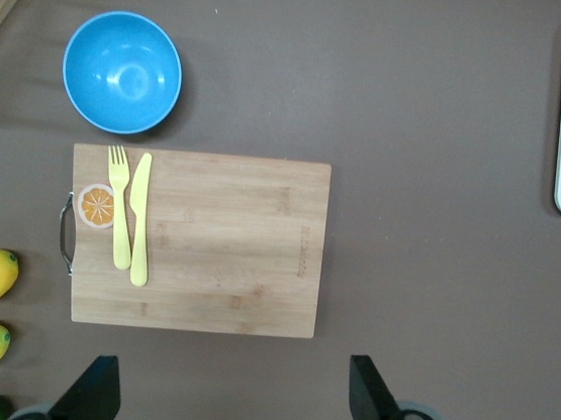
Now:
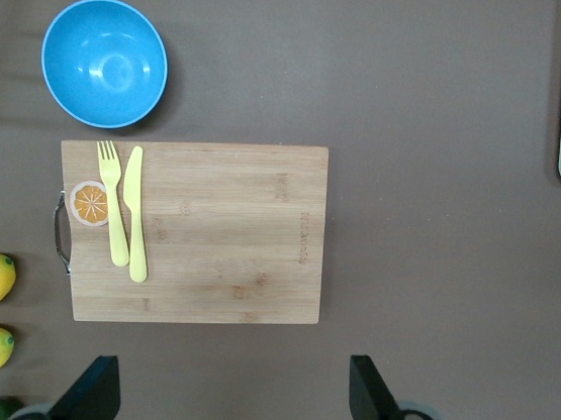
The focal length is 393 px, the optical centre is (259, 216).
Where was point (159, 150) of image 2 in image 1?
[167, 158]
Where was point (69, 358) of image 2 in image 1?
[63, 359]
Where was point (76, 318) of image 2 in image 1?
[73, 319]
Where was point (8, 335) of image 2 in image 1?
[5, 332]
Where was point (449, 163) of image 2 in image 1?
[448, 186]
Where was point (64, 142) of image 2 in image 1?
[76, 145]
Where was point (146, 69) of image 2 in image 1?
[160, 79]
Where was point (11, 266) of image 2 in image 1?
[15, 262]
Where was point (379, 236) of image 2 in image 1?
[377, 255]
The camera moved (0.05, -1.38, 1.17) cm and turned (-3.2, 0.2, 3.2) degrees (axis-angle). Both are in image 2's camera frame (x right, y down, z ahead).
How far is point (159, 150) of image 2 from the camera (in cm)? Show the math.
Same point in image 1: (167, 158)
Lens distortion: small
With the camera's turn undone = (167, 158) rotated by (3.2, -0.2, -3.2) degrees = (161, 141)
Parallax in y = 141 - 150 = -9 px, too small to triangulate
Estimated depth ≈ 48.0 cm
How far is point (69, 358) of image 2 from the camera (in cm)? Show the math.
Same point in image 1: (63, 359)
Lens distortion: small
With the camera's turn undone = (63, 359) rotated by (3.2, -0.2, -3.2) degrees = (73, 345)
Parallax in y = 345 - 358 = -13 px
Pixels from centre = 345 - 216 = 129 px
Depth = (focal length · move down - pixels from centre · move ahead) / parallax = (393 · (-1.38) - 129 · 1.17) / (-13) = (-542.34 - 150.93) / (-13) = -693.27 / (-13) = 53.3 cm
